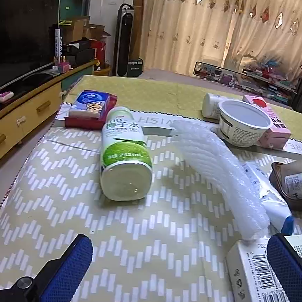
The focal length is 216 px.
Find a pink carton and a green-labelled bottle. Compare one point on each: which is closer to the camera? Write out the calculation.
Pink carton: pixel (275, 136), depth ≈ 33.6 cm
Green-labelled bottle: pixel (125, 154), depth ≈ 19.3 cm
Depths: 19.3 < 33.6
Closer: green-labelled bottle
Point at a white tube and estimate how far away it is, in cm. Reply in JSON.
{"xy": [276, 207], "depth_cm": 22.6}
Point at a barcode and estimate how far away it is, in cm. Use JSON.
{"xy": [264, 276], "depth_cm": 15.4}
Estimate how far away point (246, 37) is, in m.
2.224
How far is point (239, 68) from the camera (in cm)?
244.9
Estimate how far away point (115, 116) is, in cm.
27.3
